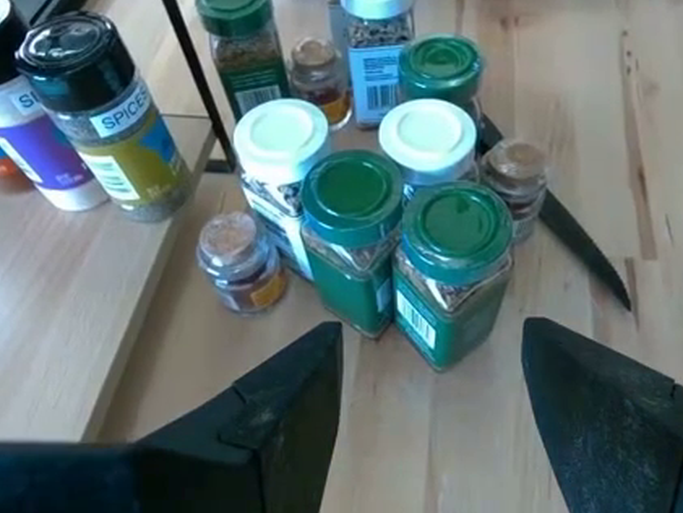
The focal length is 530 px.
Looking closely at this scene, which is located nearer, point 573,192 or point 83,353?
point 83,353

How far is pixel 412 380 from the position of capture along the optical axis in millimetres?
285

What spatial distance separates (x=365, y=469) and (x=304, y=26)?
37.0 cm

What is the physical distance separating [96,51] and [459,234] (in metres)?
0.174

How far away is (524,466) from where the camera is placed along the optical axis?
0.836 ft

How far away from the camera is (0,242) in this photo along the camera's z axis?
30.9 cm

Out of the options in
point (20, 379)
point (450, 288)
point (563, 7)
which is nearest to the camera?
point (450, 288)

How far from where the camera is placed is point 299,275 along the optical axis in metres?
0.320

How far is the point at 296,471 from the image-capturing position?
0.235 feet

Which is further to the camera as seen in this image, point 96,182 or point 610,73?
point 610,73

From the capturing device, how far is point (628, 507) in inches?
2.59

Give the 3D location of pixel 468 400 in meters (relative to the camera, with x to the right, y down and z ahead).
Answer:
(0.067, 0.076, 0.275)

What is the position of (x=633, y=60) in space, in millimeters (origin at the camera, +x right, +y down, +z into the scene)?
(233, -156, 399)

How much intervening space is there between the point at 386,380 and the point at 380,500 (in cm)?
6.0

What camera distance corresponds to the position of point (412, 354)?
0.960 ft

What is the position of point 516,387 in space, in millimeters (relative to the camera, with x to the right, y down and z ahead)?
(94, 70, 276)

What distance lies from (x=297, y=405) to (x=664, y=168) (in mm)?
362

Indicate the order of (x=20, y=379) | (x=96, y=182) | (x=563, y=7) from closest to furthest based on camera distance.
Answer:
(x=20, y=379) → (x=96, y=182) → (x=563, y=7)

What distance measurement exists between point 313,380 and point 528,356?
0.046 m

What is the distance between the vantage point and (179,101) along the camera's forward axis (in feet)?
1.399

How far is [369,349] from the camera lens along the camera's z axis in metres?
0.297

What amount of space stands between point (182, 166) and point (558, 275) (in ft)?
0.755

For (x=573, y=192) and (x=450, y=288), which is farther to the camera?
(x=573, y=192)
